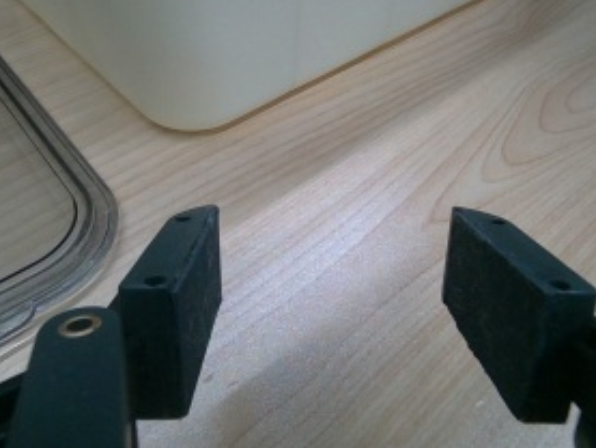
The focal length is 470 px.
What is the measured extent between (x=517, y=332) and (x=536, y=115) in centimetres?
15.4

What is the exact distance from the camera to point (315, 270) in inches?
5.68

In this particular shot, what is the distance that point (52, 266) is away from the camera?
13.7cm

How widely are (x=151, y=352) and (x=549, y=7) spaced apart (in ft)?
0.96

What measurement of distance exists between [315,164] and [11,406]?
130 mm

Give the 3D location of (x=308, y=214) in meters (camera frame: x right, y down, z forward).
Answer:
(0.004, -0.003, 0.158)

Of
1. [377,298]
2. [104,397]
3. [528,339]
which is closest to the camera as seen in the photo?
[104,397]

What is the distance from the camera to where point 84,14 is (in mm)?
167

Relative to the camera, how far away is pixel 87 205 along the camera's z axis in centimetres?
15.1

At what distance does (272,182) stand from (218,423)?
8.3cm

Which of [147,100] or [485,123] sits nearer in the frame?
[147,100]

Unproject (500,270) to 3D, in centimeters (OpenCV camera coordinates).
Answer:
(3.5, 0.8, 8.1)

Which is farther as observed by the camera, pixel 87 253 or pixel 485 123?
pixel 485 123

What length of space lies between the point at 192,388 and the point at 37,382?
0.03m

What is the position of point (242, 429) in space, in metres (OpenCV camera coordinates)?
(-0.014, 0.050, 0.114)

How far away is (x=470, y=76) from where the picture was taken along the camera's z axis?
0.22 m

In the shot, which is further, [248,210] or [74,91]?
[74,91]

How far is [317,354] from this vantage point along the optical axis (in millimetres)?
127

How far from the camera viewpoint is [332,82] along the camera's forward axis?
20.8cm

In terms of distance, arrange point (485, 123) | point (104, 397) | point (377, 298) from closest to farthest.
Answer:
1. point (104, 397)
2. point (377, 298)
3. point (485, 123)

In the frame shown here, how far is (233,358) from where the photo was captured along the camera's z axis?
4.93 inches

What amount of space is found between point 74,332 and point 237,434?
63 mm

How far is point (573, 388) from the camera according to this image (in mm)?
72
